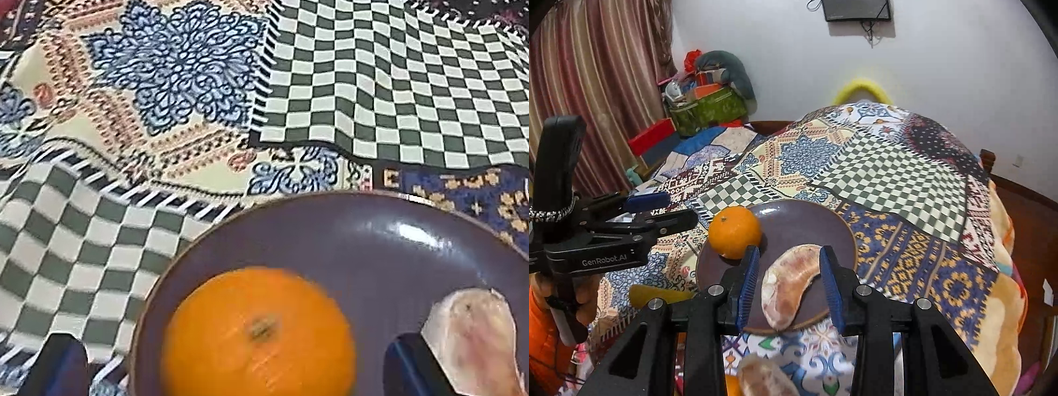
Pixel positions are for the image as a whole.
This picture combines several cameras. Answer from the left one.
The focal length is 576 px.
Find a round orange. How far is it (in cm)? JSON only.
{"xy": [259, 359], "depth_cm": 17.5}
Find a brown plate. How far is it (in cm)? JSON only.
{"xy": [425, 241], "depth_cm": 26.7}
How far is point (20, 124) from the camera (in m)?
0.321
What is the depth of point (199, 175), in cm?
31.4
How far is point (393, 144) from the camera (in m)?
0.340
